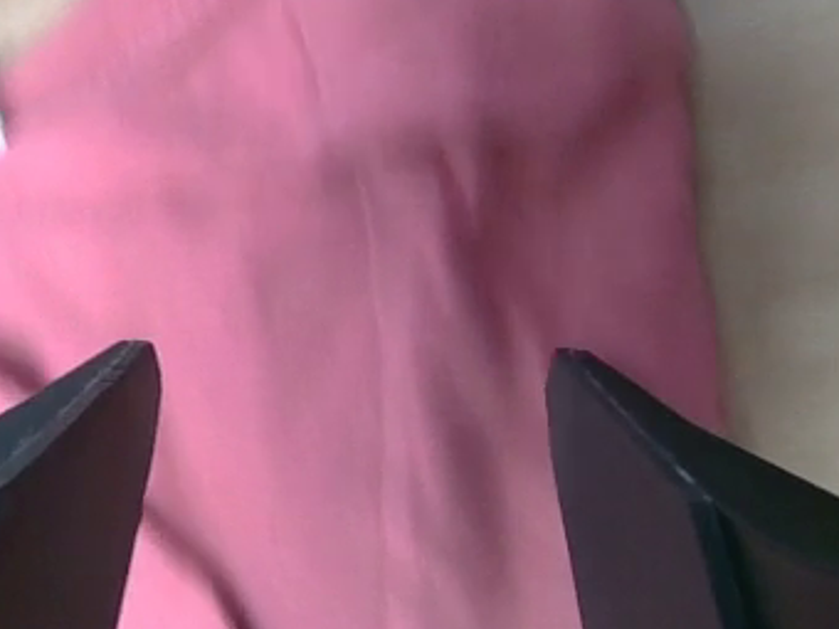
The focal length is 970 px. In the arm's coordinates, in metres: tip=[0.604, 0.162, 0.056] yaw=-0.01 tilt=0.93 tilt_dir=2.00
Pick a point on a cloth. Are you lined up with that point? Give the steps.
Cloth: pixel (351, 136)
Spot straight below the gripper: (427, 350)
Offset right in the picture ≈ -0.015 m
Offset up in the picture ≈ 0.038 m
Picture right, in the arm's axes = (cos(yaw), sin(yaw)) = (cos(-0.01), sin(-0.01)) = (1.000, -0.010)
Picture up, in the arm's axes = (-sin(yaw), cos(yaw)) = (0.010, 1.000)
Move = offset right * picture right + offset up * picture up = -0.015 * (1.000, -0.010) + 0.038 * (0.010, 1.000) = (-0.015, 0.038) m
Goal = tip + move = (0.604, 0.162) + (-0.015, 0.038) = (0.589, 0.200) m
Length of the move = sqrt((-0.015)^2 + 0.038^2) = 0.041 m
Lined up (within 0.02 m)? 0.041 >= 0.02, so no
